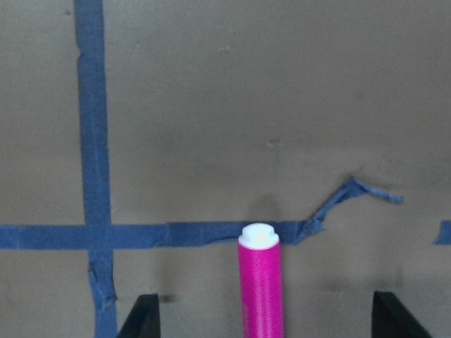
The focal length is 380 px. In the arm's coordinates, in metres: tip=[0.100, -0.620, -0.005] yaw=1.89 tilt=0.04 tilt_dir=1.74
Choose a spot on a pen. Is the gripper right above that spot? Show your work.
Pen: at (260, 300)
Going straight down, the gripper lands at: (264, 308)
Error right in the picture ≈ -0.004 m
Error up in the picture ≈ 0.012 m
Picture right, in the arm's axes = (cos(yaw), sin(yaw)) = (cos(1.89), sin(1.89)) = (-0.314, 0.949)
Picture up, in the arm's axes = (-sin(yaw), cos(yaw)) = (-0.949, -0.314)
Move = error right · picture right + error up · picture up = -0.004 · (-0.314, 0.949) + 0.012 · (-0.949, -0.314) = (-0.010, -0.008) m
New position = tip + move = (0.100, -0.620) + (-0.010, -0.008) = (0.090, -0.628) m
Length of the move = √((-0.010)² + (-0.008)²) = 0.013 m
Lined up (within 0.02 m)? 0.013 < 0.02, so yes
